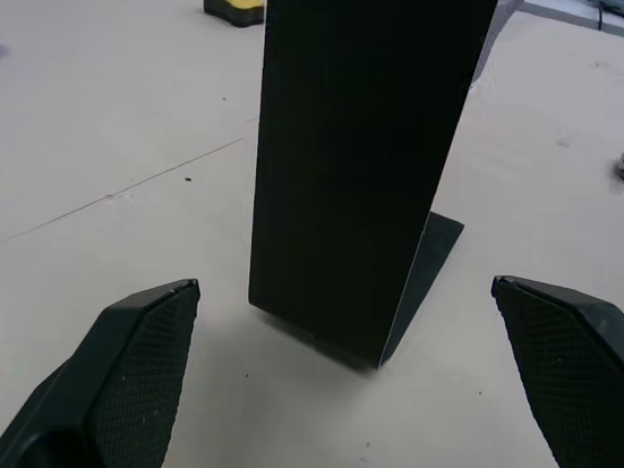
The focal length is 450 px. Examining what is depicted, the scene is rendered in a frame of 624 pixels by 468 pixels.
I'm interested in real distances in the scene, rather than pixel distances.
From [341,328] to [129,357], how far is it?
0.102 m

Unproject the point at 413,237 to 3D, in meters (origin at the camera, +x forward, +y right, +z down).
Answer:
(0.126, 0.029, 0.001)

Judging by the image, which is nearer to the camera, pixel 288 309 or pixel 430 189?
pixel 430 189

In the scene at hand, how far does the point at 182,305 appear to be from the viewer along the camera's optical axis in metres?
0.093

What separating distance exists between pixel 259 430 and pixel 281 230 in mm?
68

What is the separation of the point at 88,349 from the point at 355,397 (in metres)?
0.116

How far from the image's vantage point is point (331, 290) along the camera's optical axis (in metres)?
0.153

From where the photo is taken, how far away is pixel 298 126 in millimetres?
126

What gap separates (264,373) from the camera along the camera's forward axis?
0.541 feet

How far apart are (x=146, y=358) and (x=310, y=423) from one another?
96mm

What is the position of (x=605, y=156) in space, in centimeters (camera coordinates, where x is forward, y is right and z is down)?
(33.4, 22.2, -5.8)

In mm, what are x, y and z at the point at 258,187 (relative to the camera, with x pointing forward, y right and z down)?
(142, -17, -15)

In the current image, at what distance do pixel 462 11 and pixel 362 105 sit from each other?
3.1 centimetres

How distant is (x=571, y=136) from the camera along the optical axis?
0.357m

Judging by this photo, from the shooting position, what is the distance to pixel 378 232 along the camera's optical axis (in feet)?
0.429

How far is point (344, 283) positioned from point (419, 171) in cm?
4.9

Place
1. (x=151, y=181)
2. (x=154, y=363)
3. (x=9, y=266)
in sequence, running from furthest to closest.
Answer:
(x=151, y=181) > (x=9, y=266) > (x=154, y=363)

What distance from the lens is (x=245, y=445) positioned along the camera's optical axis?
14.3cm

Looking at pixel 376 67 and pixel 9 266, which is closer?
pixel 376 67

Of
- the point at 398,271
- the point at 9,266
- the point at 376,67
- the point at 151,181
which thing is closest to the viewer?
the point at 376,67

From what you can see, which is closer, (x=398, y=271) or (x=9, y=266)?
(x=398, y=271)

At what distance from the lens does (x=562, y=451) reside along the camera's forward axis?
75 millimetres

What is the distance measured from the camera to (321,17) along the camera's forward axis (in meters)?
0.111
